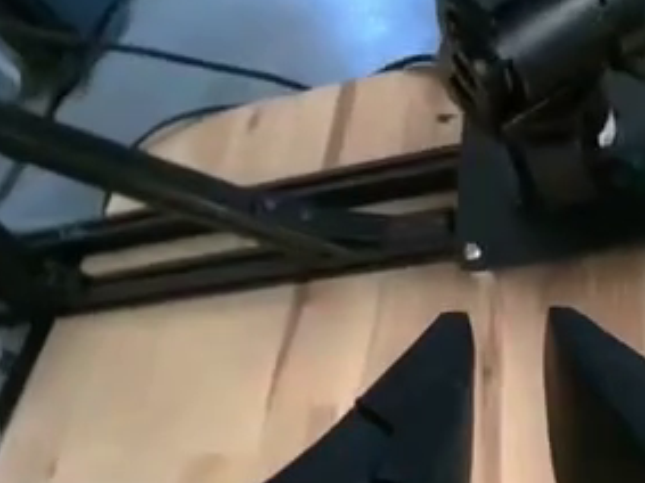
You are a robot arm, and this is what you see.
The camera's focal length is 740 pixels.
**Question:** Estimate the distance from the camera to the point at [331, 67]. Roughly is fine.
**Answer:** ~198 cm

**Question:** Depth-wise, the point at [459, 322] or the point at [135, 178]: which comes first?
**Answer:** the point at [459, 322]

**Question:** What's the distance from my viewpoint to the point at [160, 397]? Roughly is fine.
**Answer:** ~45 cm

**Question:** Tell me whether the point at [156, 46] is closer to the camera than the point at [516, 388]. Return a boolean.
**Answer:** false

